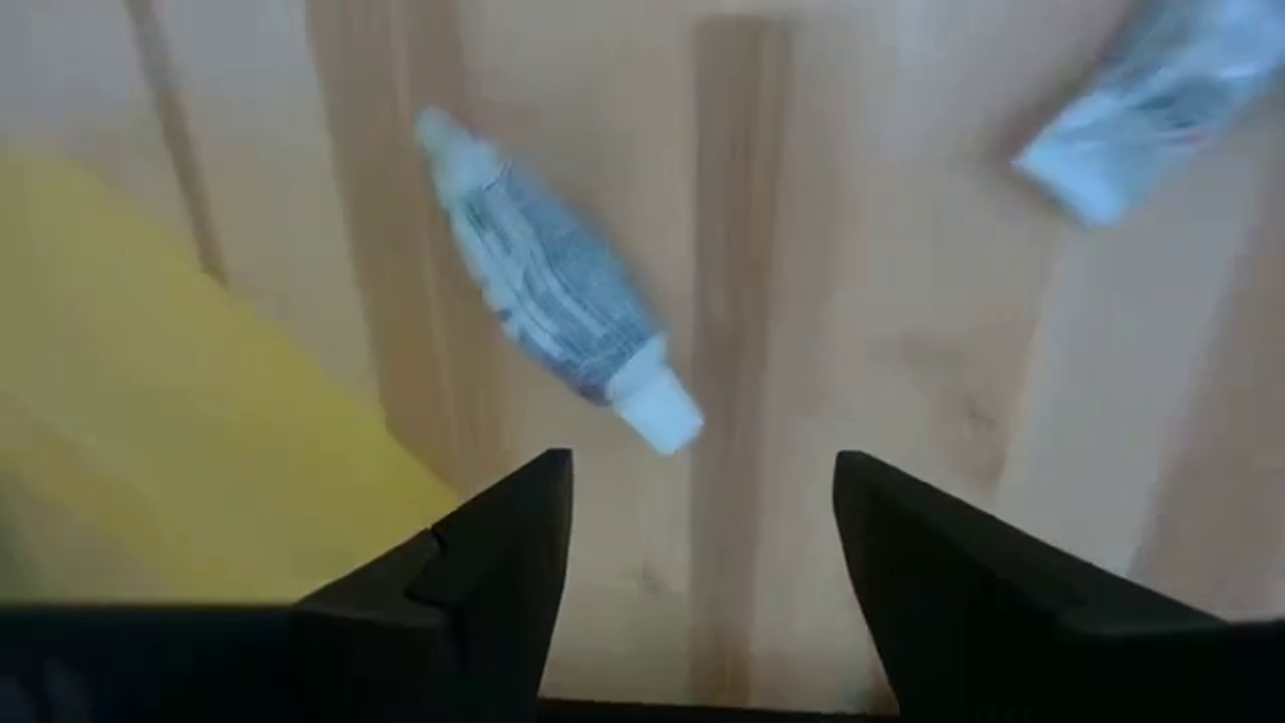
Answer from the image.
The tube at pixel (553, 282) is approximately 3.3 cm in width.
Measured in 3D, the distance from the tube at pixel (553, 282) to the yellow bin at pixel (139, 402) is 14.0 cm.
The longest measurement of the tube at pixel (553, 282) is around 9.4 cm.
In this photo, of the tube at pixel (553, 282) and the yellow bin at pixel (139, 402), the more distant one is the yellow bin.
